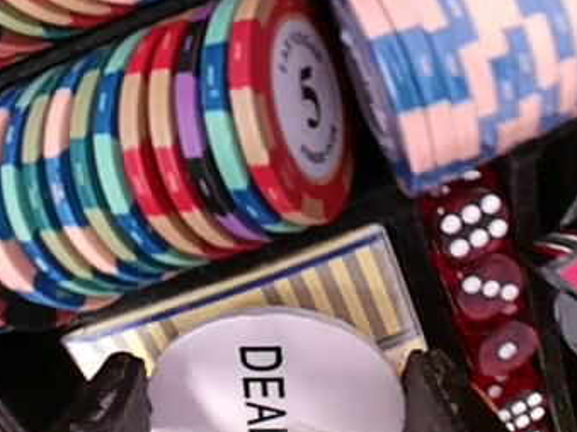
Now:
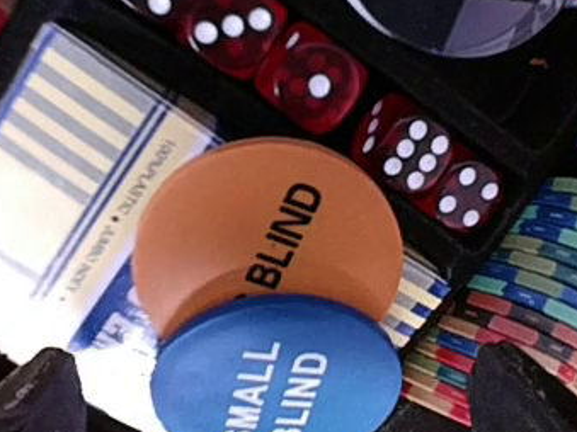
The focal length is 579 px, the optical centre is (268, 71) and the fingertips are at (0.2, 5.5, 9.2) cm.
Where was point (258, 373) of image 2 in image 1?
out of view
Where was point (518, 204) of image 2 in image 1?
out of view
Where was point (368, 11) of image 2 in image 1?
[561, 308]
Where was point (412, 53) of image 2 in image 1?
[558, 342]
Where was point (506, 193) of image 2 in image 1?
out of view
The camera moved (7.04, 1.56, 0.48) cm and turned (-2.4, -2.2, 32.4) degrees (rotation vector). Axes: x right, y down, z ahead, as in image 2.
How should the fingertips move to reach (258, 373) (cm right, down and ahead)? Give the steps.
In image 1: out of view, so can't triangulate
Depth by eye ≈ 9.6 cm
Right of the camera ≈ -0.2 cm
Down from the camera ≈ 5.5 cm
Offset = (right, down, depth) - fingertips = (-0.2, 5.5, 9.6) - (0.2, 5.5, 9.2) = (-0.4, 0.0, 0.4) cm
If I closed now, would that point be between the fingertips? yes
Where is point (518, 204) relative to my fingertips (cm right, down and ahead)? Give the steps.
In image 1: out of view, so can't triangulate
Depth by eye ≈ 11.1 cm
Right of the camera ≈ 5.2 cm
Down from the camera ≈ 2.8 cm
Offset = (right, down, depth) - fingertips = (5.2, 2.8, 11.1) - (0.2, 5.5, 9.2) = (5.0, -2.7, 1.9) cm
If I closed now, would that point be between the fingertips? no
